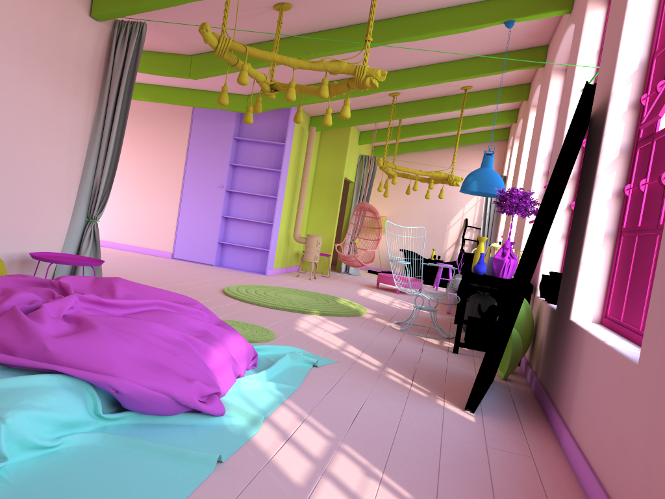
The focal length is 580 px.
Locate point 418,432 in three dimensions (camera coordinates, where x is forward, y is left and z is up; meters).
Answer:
(3.27, -0.49, -1.00)

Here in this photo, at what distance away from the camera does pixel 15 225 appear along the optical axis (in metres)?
4.93

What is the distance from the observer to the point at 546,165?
752 cm

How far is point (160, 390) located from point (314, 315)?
4105 mm

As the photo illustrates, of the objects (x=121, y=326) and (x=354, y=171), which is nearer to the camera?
(x=121, y=326)

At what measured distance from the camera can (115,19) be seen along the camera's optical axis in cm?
577

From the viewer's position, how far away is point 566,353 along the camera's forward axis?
3.80 metres

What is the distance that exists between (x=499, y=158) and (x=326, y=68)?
10471mm

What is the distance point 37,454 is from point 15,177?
328cm

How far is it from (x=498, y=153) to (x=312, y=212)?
5412 millimetres

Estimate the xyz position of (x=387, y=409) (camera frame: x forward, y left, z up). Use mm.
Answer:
(3615, -344, -959)

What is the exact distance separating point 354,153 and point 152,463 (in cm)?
1101

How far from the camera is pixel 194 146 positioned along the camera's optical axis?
34.0 ft

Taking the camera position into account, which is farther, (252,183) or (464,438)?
(252,183)

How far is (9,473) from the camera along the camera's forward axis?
212 cm

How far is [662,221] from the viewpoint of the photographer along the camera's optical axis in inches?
120

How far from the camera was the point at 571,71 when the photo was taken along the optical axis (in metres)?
5.67

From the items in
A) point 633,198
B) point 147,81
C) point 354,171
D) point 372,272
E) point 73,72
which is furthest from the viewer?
point 372,272

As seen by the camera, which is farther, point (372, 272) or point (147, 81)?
point (372, 272)

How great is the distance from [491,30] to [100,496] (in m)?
7.29

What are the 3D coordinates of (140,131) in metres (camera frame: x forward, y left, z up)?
(10.62, 3.54, 2.30)

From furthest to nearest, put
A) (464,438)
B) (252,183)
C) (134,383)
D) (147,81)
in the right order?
(252,183) > (147,81) > (464,438) > (134,383)

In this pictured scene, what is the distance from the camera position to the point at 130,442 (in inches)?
97.8
